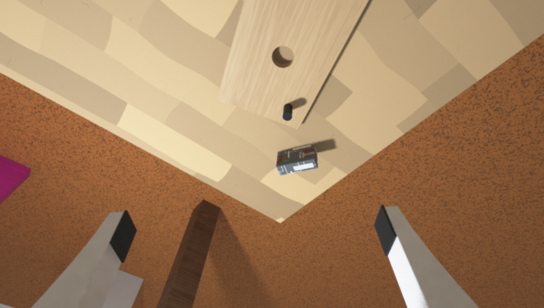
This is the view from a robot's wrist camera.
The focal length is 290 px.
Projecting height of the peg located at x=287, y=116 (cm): 2
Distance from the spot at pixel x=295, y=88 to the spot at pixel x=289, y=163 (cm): 10
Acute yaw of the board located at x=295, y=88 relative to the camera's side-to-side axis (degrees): 69
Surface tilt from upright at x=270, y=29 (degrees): 90
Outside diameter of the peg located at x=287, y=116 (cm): 1
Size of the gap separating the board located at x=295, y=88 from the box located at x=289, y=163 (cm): 4
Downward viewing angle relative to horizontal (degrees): 50
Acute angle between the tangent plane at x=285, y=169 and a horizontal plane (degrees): 0
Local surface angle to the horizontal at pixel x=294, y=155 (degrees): 90
